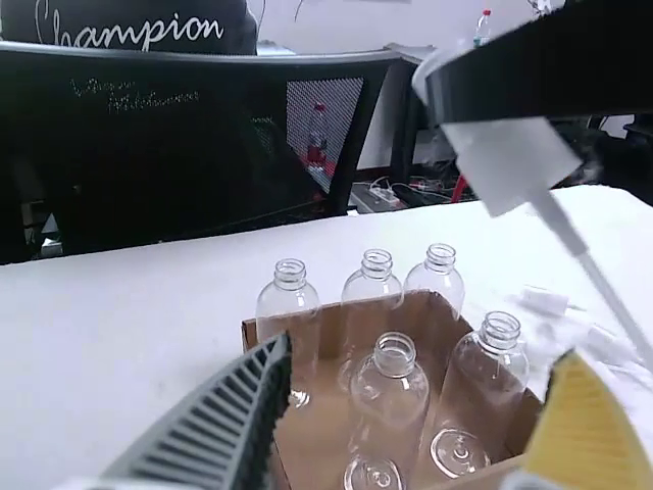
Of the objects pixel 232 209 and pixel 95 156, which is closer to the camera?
pixel 95 156

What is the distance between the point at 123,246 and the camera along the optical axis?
668 mm

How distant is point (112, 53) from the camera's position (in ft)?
1.521

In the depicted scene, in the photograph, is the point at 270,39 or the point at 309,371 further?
the point at 270,39

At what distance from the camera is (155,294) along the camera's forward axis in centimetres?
42.9

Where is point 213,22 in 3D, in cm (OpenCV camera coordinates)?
(-21.1, -41.0, 85.0)

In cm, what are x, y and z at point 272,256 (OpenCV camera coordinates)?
(-5.9, 1.2, 48.9)

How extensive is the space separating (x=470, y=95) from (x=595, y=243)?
53.5 centimetres

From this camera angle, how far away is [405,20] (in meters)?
2.284

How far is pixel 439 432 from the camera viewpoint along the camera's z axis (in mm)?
299

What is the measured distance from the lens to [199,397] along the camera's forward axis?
94mm

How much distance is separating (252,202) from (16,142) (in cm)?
30.2

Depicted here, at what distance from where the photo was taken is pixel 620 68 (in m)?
0.073

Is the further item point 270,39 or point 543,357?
point 270,39

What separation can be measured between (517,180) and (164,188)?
57.9 centimetres

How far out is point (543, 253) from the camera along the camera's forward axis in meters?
0.520

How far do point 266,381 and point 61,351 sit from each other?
1.084 ft
